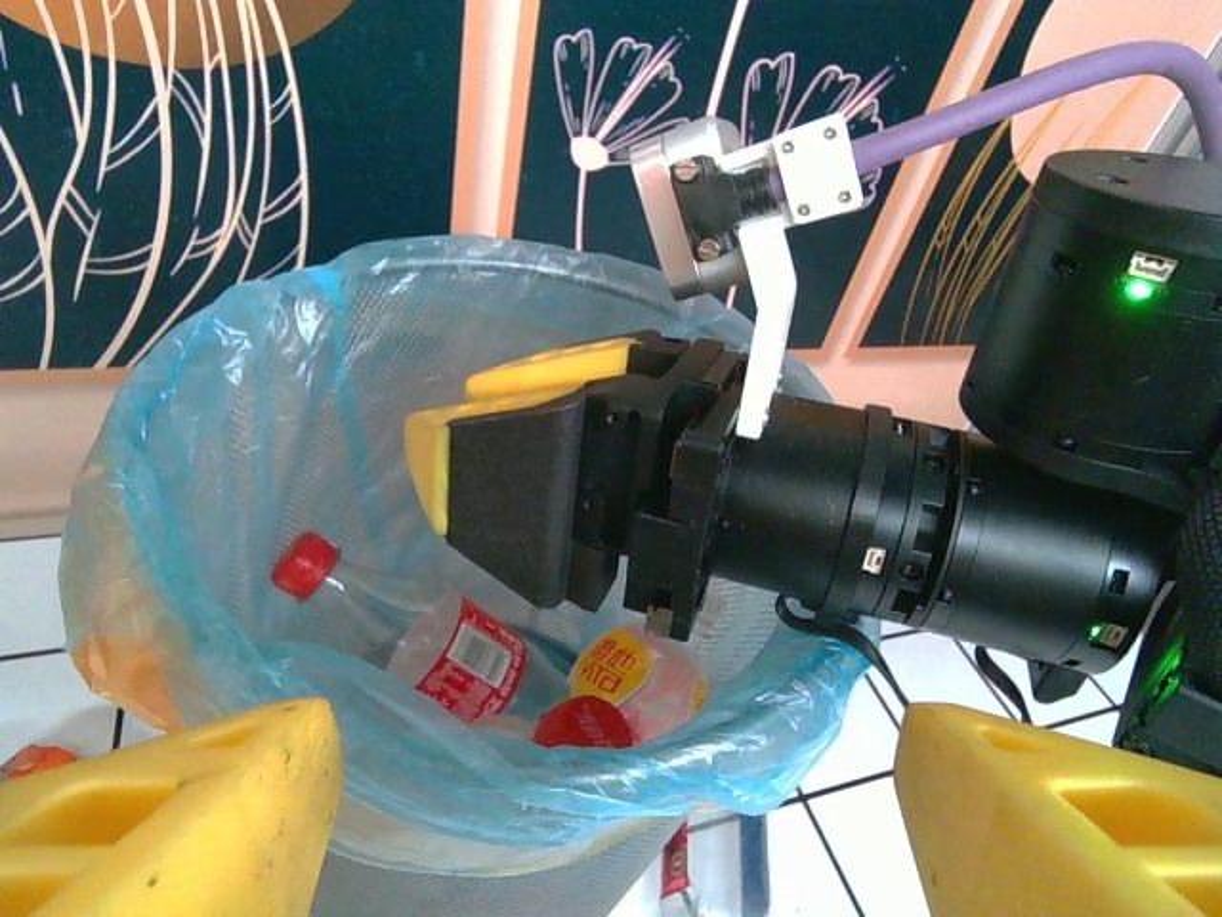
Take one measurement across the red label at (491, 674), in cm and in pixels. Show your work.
Actual size: about 4.2 cm
Opposite edges: (445, 649), (517, 688)
Apparent size = sqrt((517 - 445)^2 + (688 - 649)^2) = 82 px
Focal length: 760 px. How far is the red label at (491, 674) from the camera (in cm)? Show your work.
Depth = focal length * actual size / apparent size = 760 * 4.2 / 82 = 38.9 cm
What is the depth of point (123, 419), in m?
0.232
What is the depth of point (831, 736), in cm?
21.4
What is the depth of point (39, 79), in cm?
38.8
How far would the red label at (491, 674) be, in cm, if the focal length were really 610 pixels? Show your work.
Depth = focal length * actual size / apparent size = 610 * 4.2 / 82 = 31.2 cm
